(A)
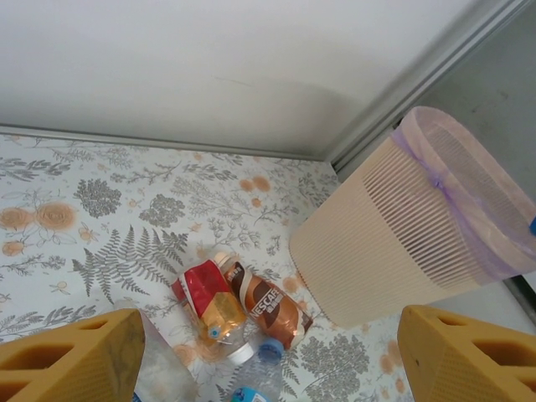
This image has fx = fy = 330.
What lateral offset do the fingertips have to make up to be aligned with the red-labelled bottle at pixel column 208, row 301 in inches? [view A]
2.8 left
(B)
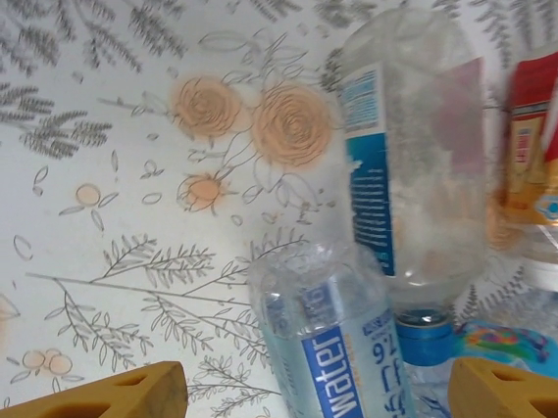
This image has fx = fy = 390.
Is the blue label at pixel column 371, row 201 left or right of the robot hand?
right
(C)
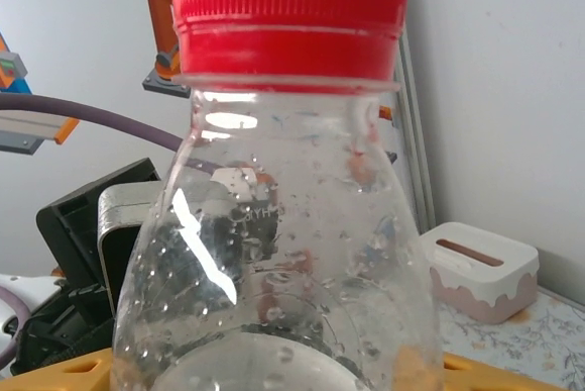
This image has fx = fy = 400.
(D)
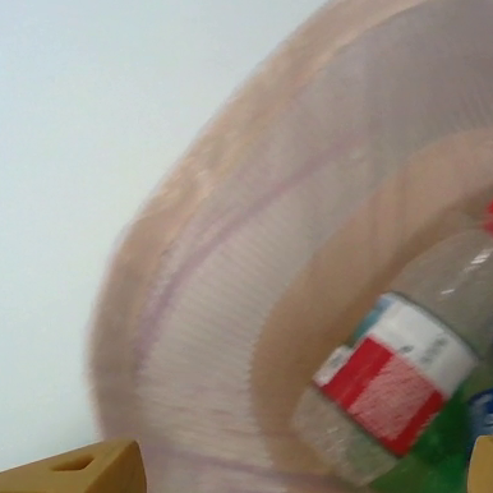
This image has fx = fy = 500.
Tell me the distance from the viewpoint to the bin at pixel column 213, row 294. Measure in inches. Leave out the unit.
11.1
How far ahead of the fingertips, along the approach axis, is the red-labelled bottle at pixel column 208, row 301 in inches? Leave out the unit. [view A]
9.1
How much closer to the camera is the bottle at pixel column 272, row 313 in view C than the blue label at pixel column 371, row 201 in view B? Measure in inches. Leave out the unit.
4.1
